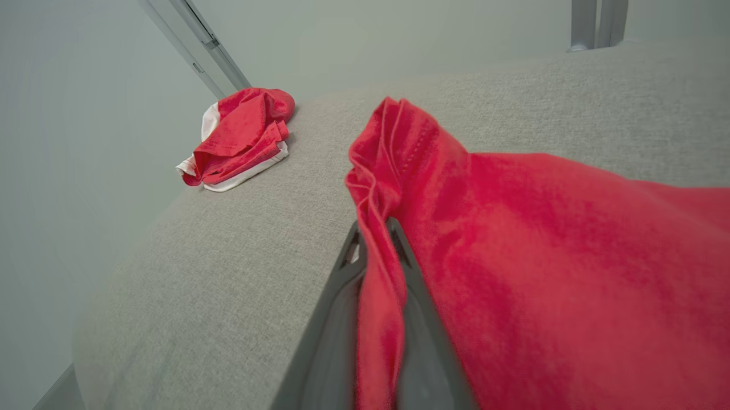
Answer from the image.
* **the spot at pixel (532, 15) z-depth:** 19 in
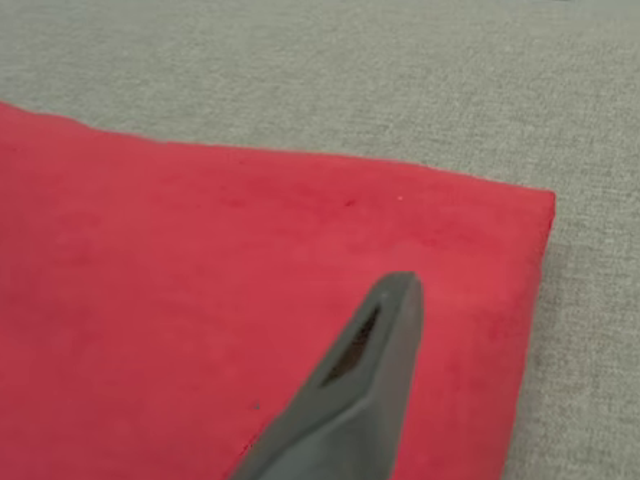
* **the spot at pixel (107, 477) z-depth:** 6 in
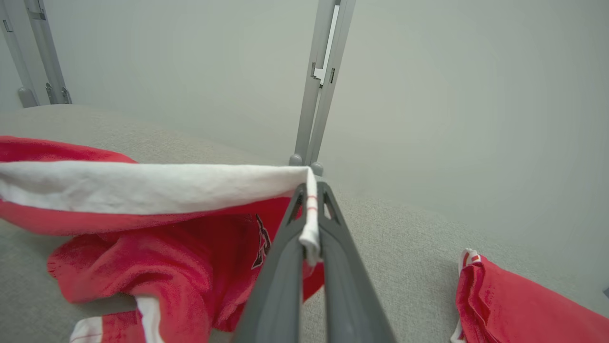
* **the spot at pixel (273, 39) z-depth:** 23 in
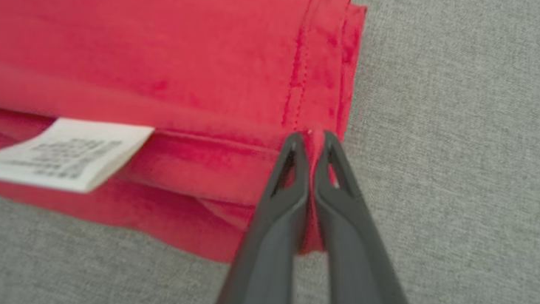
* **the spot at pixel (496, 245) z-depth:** 5 in
